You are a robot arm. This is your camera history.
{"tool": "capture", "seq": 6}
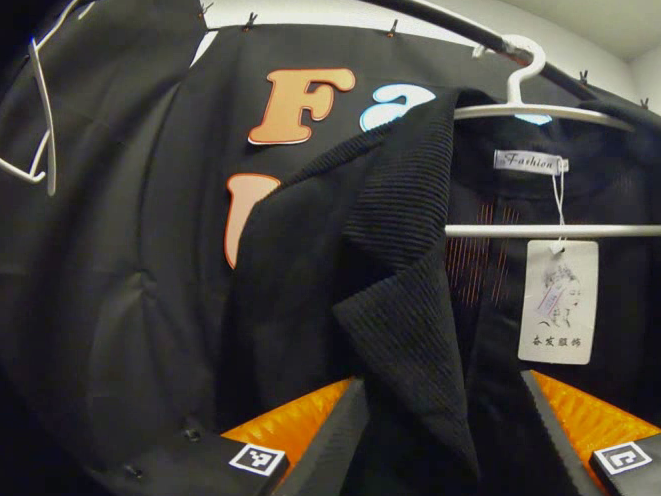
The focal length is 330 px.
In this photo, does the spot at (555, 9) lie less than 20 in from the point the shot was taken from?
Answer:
No
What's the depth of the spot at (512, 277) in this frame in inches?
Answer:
6.9 in
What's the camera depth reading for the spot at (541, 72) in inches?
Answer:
7.7 in
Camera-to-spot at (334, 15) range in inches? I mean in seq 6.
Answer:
38.6 in
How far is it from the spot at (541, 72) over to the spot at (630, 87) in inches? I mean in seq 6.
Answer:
89.2 in
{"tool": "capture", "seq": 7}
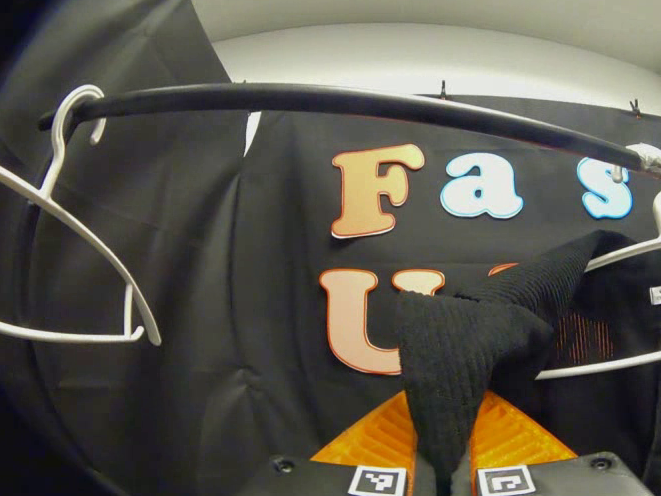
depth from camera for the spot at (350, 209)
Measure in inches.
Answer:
36.7 in
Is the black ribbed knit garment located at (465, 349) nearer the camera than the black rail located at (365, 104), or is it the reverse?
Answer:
The black ribbed knit garment
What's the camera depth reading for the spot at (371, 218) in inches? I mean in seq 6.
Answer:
7.1 in
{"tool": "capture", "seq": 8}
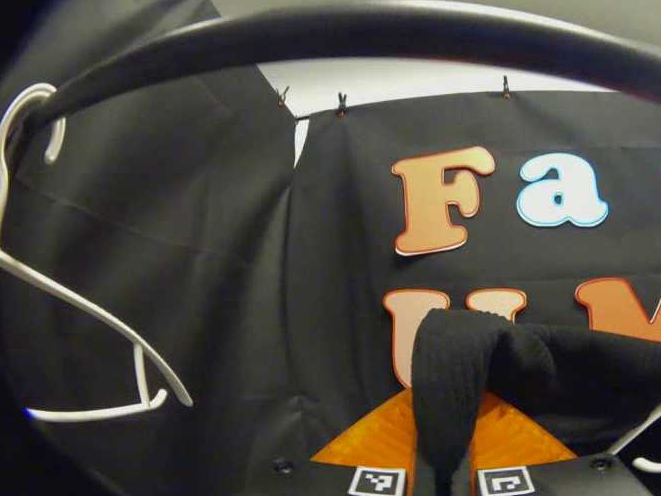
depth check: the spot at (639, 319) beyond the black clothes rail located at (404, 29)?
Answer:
Yes
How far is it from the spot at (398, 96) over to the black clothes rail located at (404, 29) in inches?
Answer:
45.2 in
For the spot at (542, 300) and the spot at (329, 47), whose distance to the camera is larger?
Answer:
The spot at (542, 300)
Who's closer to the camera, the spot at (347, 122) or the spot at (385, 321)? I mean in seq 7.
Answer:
The spot at (385, 321)
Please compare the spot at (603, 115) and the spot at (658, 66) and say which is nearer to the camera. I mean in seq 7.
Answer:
The spot at (603, 115)
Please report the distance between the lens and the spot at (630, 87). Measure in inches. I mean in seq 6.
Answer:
45.9 in
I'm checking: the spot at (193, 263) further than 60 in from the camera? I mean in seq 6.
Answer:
No
